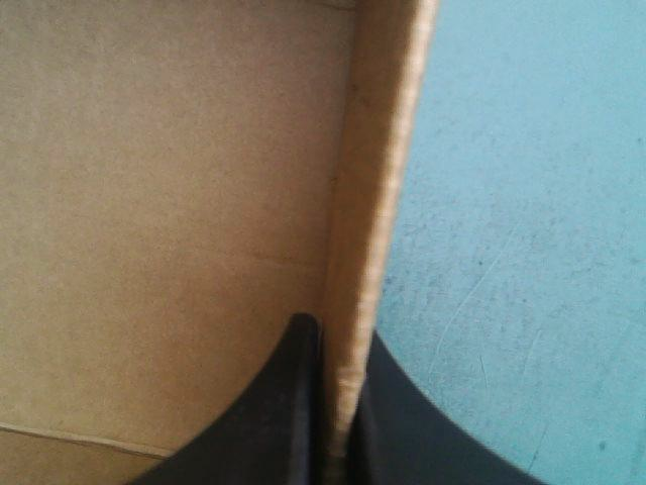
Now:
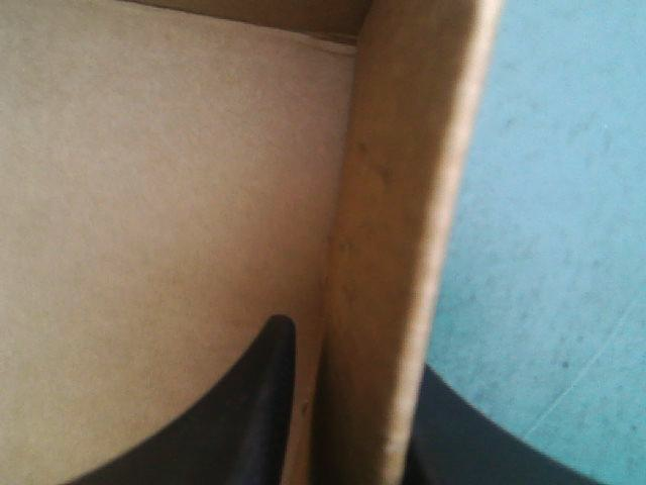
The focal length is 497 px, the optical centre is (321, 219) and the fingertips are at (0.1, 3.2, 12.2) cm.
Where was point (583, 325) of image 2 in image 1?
[489, 240]
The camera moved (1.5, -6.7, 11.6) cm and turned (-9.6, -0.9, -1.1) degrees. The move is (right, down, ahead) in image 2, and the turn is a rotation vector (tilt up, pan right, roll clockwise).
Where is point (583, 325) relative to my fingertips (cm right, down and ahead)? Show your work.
Same point in image 1: (489, 240)
Lens distortion: small
With the camera's turn undone = (489, 240) rotated by (9.6, 0.9, 1.1) degrees = (499, 160)
Shift in y = 160 - 325 = -165 px
Pixels from centre = 160 - 219 = -59 px
Depth = (focal length * move down - pixels from centre * move ahead) / shift = (497 * (-6.7) - (-59) * 11.6) / (-165) = (-3329.9 - (-684.4)) / (-165) = -2645.5 / (-165) = 16.0 cm
Right of the camera = (x - centre x) * depth / focal length = (583 - 321) * 16.0 / 497 = 8.4 cm
Down from the camera = (y - centre y) * depth / focal length = (325 - 219) * 16.0 / 497 = 3.4 cm
Offset = (right, down, depth) - fingertips = (8.4, 3.4, 16.0) - (0.1, 3.2, 12.2) = (8.3, 0.2, 3.8) cm
Would the fingertips close on that exact spot? no
